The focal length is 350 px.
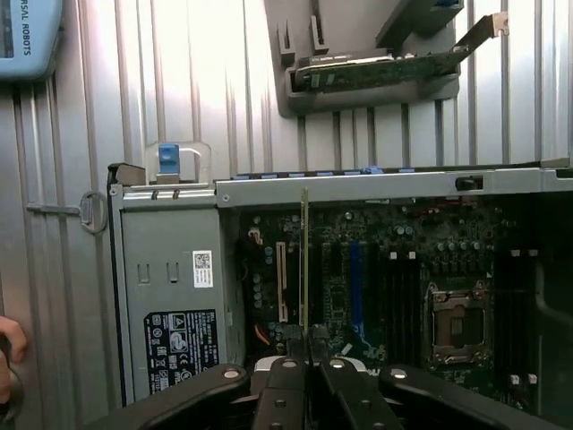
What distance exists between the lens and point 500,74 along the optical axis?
15.98 inches

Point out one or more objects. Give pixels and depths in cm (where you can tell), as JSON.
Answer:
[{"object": "power supply", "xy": [175, 296], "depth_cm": 24.4}, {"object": "ram", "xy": [304, 260]}, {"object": "pale blue panel", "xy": [27, 37], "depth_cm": 35.1}]

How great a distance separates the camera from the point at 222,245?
0.252 meters

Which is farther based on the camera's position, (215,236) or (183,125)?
(183,125)

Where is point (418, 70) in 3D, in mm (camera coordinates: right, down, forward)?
(131, -147, 344)

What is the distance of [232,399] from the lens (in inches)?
3.54

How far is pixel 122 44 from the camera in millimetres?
392

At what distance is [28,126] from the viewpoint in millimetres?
391

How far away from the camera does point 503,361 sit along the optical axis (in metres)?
0.402

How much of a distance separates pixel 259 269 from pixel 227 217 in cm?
12.6

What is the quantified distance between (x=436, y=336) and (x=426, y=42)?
0.332 metres

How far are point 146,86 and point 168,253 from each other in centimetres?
24.4

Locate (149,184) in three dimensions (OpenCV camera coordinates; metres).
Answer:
(-0.095, -0.024, 0.245)

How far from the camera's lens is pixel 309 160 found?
40.5 centimetres

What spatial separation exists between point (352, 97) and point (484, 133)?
0.164 m

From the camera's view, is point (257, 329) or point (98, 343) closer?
point (257, 329)

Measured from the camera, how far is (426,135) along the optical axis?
1.336 feet

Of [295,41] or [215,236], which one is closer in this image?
[215,236]
